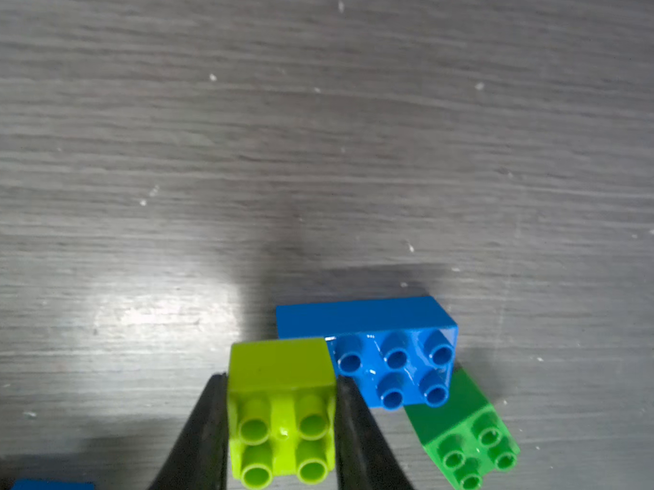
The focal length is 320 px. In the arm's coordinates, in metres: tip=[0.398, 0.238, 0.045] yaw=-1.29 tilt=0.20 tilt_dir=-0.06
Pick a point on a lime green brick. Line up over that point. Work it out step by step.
Lime green brick: at (281, 420)
Going straight down, the gripper lands at: (294, 391)
Offset right in the image ≈ -0.003 m
Offset up in the image ≈ -0.001 m
Image right, in the arm's axes = (cos(yaw), sin(yaw)) = (cos(-1.29), sin(-1.29)) = (0.277, -0.961)
Image up, in the arm's axes = (-sin(yaw), cos(yaw)) = (0.961, 0.277)
Move = offset right * image right + offset up * image up = -0.003 * (0.277, -0.961) + (-0.001) * (0.961, 0.277) = (-0.002, 0.003) m
New position = tip + move = (0.398, 0.238) + (-0.002, 0.003) = (0.396, 0.241) m
Length of the move = sqrt((-0.002)^2 + 0.003^2) = 0.004 m
Lined up before moving (within 0.02 m)? 0.004 < 0.02, so yes
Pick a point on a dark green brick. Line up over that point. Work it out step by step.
Dark green brick: at (463, 441)
Going straight down, the gripper lands at: (294, 391)
Offset right in the image ≈ 0.069 m
Offset up in the image ≈ -0.042 m
Image right, in the arm's axes = (cos(yaw), sin(yaw)) = (cos(-1.29), sin(-1.29)) = (0.277, -0.961)
Image up, in the arm's axes = (-sin(yaw), cos(yaw)) = (0.961, 0.277)
Move = offset right * image right + offset up * image up = 0.069 * (0.277, -0.961) + (-0.042) * (0.961, 0.277) = (-0.021, -0.078) m
New position = tip + move = (0.398, 0.238) + (-0.021, -0.078) = (0.377, 0.160) m
Length of the move = sqrt((-0.021)^2 + (-0.078)^2) = 0.081 m
Lined up before moving (within 0.02 m)? 0.081 >= 0.02, so no
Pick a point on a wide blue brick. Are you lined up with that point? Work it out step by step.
Wide blue brick: at (391, 355)
Going straight down, the gripper lands at: (294, 391)
Offset right in the image ≈ 0.035 m
Offset up in the image ≈ -0.001 m
Image right, in the arm's axes = (cos(yaw), sin(yaw)) = (cos(-1.29), sin(-1.29)) = (0.277, -0.961)
Image up, in the arm's axes = (-sin(yaw), cos(yaw)) = (0.961, 0.277)
Move = offset right * image right + offset up * image up = 0.035 * (0.277, -0.961) + (-0.001) * (0.961, 0.277) = (0.009, -0.034) m
New position = tip + move = (0.398, 0.238) + (0.009, -0.034) = (0.407, 0.204) m
Length of the move = sqrt(0.009^2 + (-0.034)^2) = 0.035 m
Lined up (within 0.02 m)? 0.035 >= 0.02, so no
